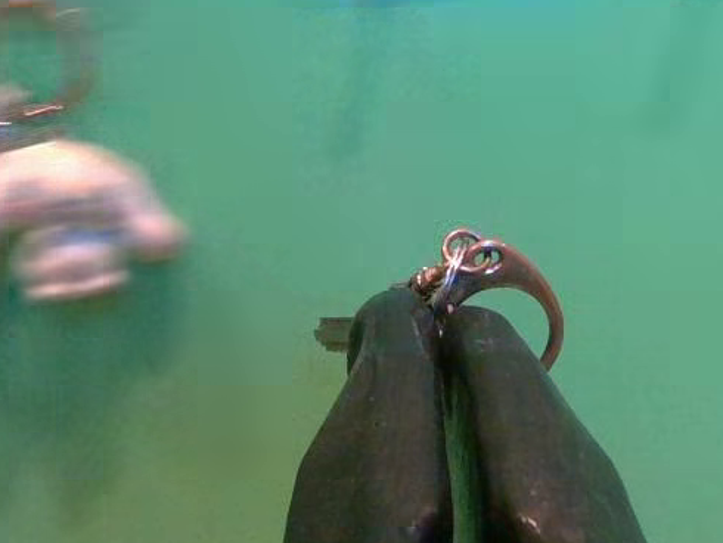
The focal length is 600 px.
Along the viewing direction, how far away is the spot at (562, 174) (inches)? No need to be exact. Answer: 6 inches
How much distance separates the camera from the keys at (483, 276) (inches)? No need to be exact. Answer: 4 inches
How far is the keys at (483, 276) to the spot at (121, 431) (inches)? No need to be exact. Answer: 5 inches
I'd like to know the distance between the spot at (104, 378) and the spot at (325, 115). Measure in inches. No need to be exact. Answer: 4 inches
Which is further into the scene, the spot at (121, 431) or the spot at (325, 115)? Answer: the spot at (121, 431)
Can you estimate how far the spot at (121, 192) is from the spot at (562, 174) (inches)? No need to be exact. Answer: 4 inches
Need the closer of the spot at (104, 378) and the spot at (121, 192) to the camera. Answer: the spot at (121, 192)
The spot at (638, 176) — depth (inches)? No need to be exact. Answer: 6 inches
